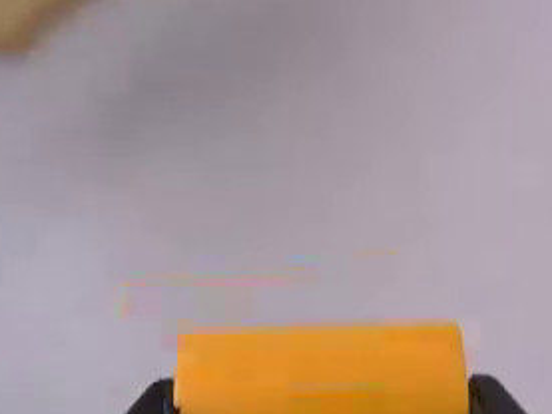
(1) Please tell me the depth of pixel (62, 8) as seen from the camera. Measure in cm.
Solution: 48.3
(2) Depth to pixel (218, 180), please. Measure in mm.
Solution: 366
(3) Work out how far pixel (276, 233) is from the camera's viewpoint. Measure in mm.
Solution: 338
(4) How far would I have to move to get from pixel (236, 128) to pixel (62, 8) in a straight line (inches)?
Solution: 7.1
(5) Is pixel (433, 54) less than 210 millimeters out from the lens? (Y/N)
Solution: N
